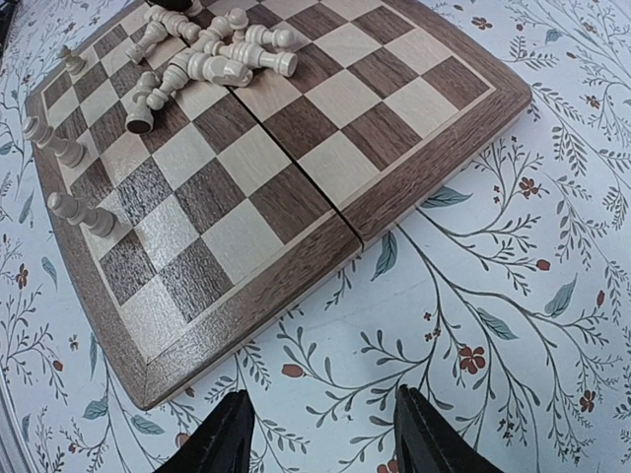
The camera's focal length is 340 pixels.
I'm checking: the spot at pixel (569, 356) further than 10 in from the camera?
no
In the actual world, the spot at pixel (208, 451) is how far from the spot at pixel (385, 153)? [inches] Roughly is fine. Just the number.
6
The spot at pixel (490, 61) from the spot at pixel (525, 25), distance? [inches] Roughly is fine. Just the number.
4
